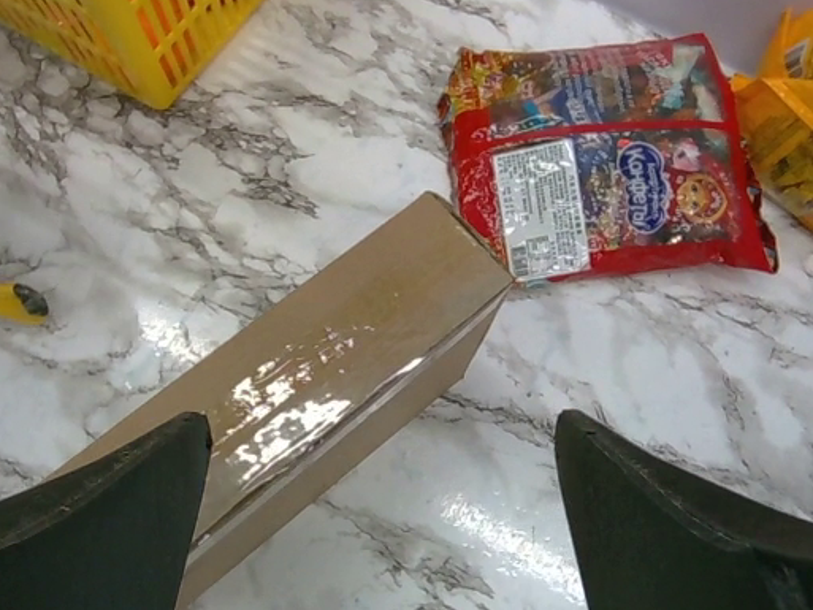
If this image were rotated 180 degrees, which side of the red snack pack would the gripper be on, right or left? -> right
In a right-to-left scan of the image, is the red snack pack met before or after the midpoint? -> before
